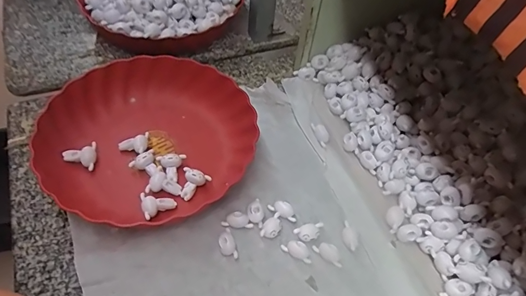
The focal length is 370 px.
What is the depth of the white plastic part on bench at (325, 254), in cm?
38.4
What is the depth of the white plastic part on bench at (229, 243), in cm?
38.3
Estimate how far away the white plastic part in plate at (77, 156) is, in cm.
43.1
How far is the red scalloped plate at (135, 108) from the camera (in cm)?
44.1
